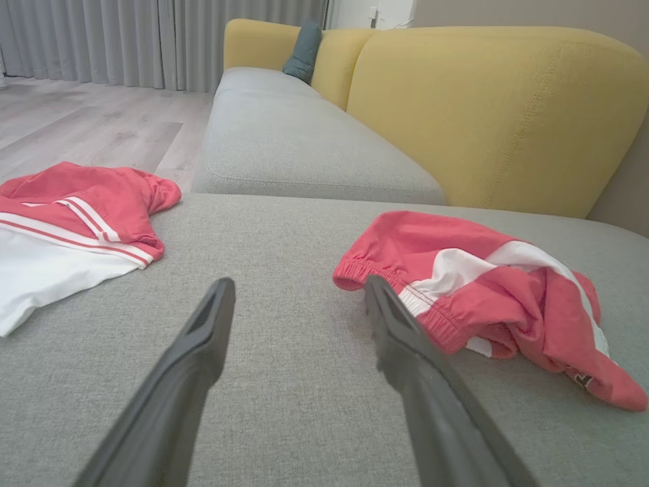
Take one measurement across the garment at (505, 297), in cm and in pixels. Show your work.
True size ≈ 9.3 cm
Edges: (484, 354), (526, 242)
Size in pixels = √((526 - 484)² + (354 - 242)²) = 120 px
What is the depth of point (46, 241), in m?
0.30
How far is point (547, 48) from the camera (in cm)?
58.8
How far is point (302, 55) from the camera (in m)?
2.23
